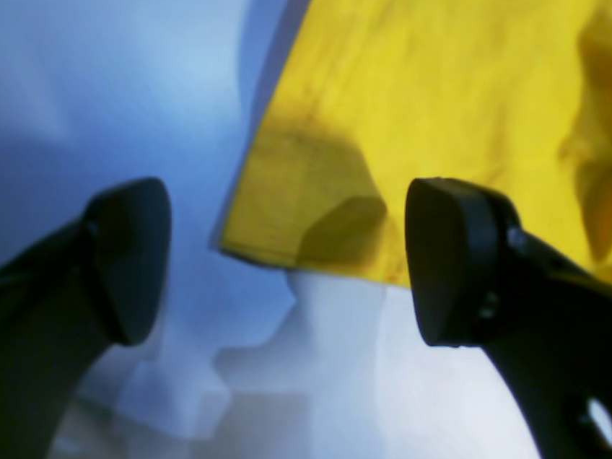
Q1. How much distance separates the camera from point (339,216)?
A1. Looks like 12.5 cm.

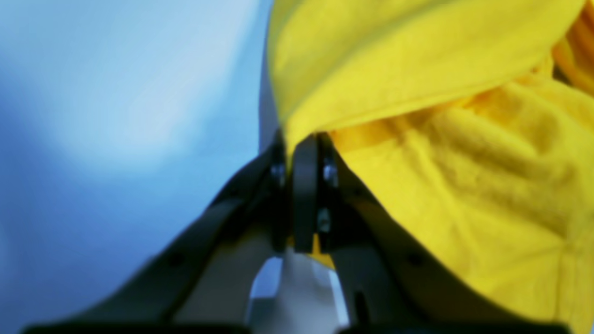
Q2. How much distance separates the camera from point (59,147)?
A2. Looks like 10.9 cm.

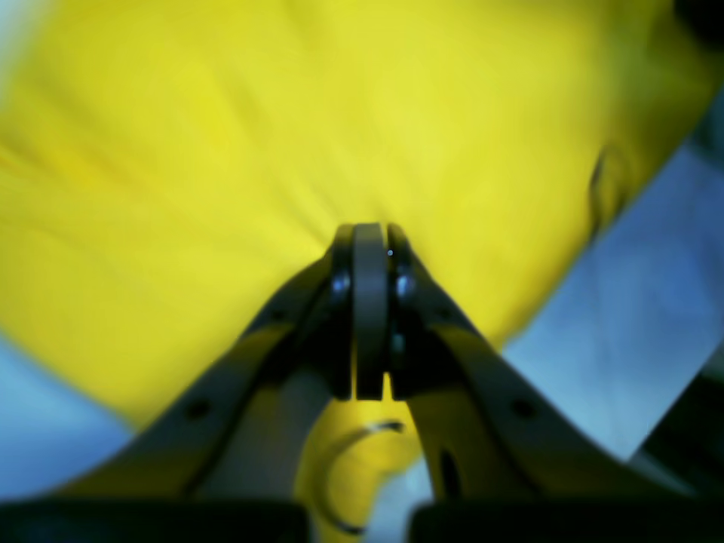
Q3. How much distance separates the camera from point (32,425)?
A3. Looks like 18.0 cm.

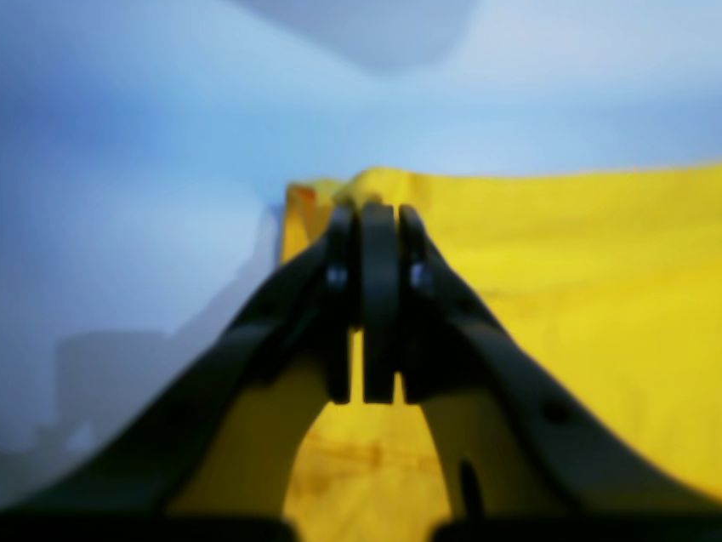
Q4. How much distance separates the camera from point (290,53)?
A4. Looks like 22.6 cm.

